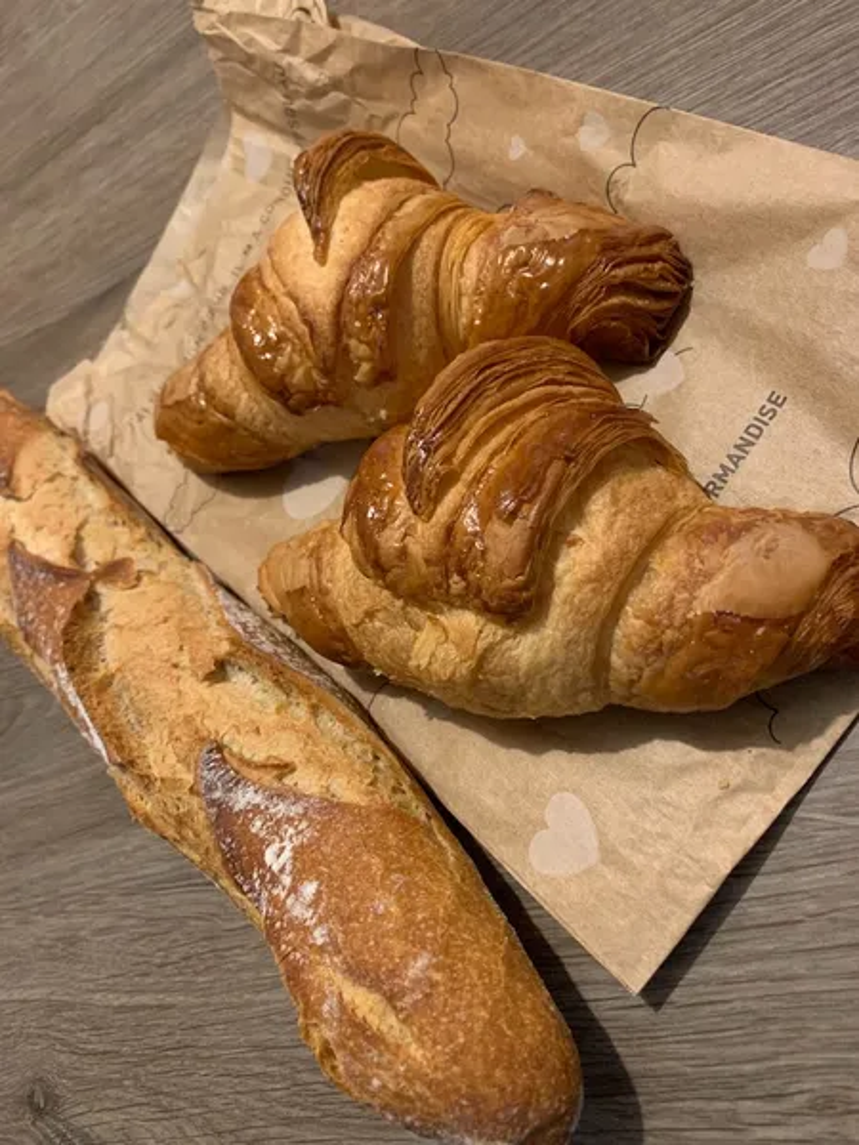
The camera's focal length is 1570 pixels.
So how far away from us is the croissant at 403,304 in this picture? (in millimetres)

The camera is 418 mm from the croissant at 403,304.

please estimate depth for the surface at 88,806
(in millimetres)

About 490 mm.

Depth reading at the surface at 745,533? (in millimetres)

370 mm, roughly.

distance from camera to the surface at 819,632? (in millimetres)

The depth is 362 mm.

